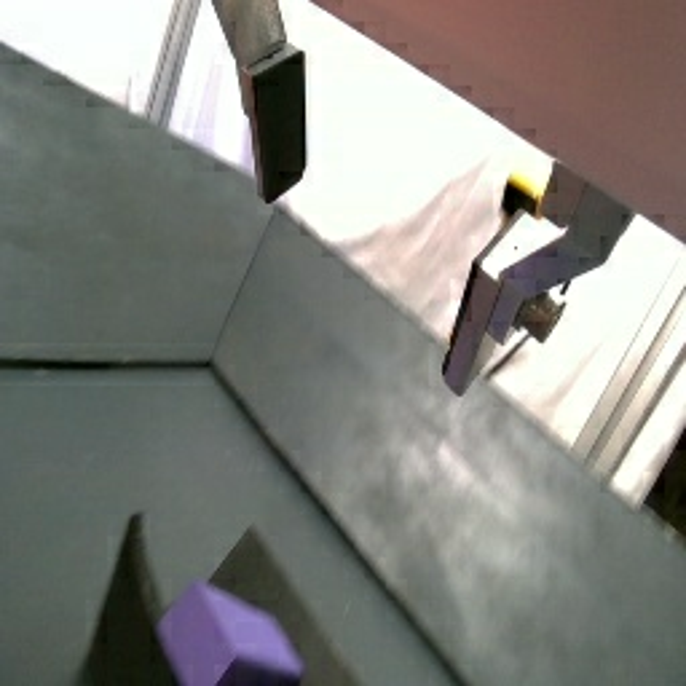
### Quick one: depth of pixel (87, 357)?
Approximately 38.0 centimetres.

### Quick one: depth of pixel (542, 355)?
Approximately 52.2 centimetres.

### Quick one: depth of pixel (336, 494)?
Approximately 40.9 centimetres.

